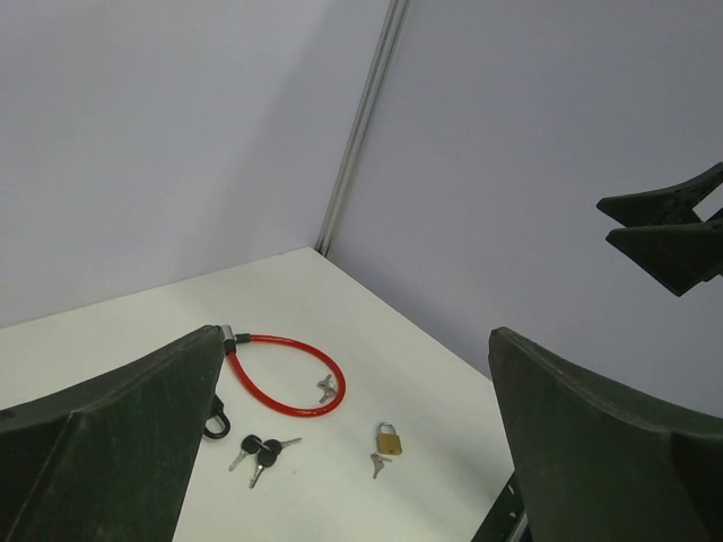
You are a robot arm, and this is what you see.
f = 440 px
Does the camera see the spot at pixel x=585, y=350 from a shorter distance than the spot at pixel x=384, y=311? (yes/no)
yes
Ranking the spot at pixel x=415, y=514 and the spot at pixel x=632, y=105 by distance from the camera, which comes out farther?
the spot at pixel x=632, y=105
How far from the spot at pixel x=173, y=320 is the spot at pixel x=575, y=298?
about 76.5 centimeters
